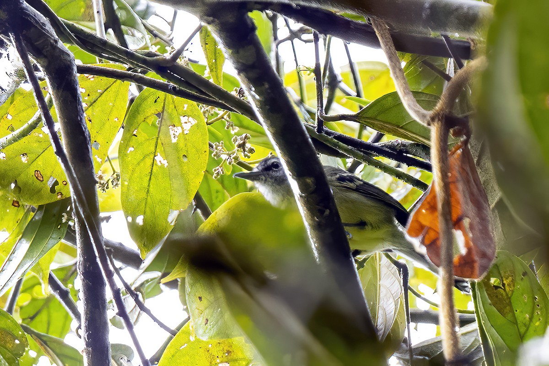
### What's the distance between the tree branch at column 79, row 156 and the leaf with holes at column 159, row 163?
2.8 in

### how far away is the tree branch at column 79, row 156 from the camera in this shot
12.6 in

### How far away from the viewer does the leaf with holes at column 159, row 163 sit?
15.2 in

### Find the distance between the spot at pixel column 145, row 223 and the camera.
14.5 in

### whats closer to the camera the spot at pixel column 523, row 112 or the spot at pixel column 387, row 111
The spot at pixel column 523, row 112

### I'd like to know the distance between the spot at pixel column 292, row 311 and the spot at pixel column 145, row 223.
4.1 in

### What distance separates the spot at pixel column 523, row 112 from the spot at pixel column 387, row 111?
7.0 in

